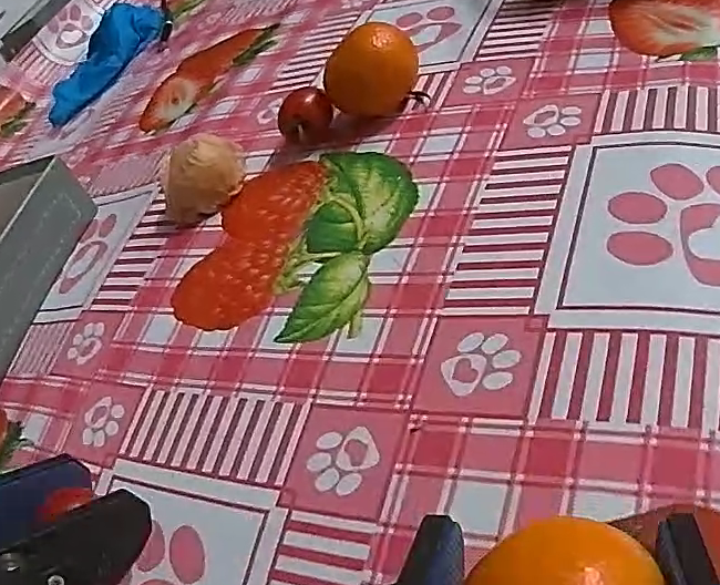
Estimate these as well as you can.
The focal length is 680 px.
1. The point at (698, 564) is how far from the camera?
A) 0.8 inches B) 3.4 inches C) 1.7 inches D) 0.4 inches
B
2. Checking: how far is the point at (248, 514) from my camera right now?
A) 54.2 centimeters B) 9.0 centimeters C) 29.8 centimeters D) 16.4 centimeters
D
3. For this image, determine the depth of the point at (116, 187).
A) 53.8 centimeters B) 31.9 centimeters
B
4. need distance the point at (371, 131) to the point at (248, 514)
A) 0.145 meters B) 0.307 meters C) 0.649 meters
A
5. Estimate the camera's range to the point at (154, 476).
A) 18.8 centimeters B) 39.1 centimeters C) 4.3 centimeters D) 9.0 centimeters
A
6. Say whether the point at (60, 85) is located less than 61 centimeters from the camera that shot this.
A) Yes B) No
A
